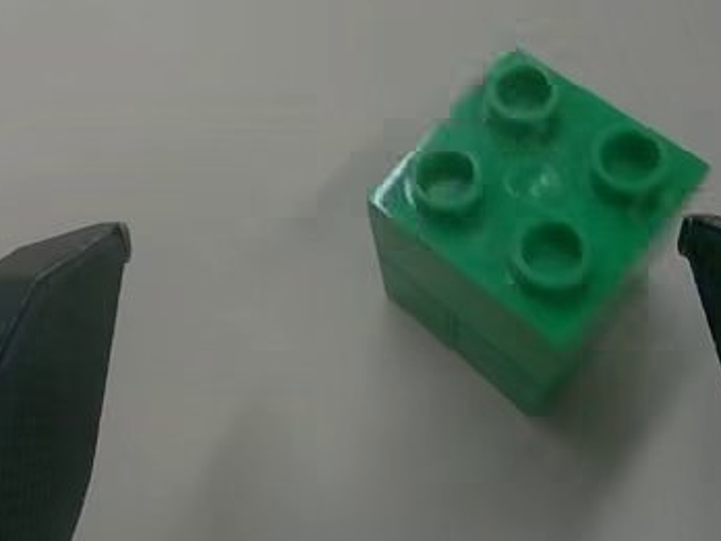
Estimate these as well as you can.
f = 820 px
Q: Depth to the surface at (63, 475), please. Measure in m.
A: 0.078 m.
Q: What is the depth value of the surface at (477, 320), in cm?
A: 11.1 cm.
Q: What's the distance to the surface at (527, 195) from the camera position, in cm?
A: 10.5 cm.
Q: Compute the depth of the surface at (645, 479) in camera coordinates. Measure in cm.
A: 11.9 cm.
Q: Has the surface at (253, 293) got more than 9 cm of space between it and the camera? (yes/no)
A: Yes.
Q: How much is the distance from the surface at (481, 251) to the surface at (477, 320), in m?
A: 0.012 m.
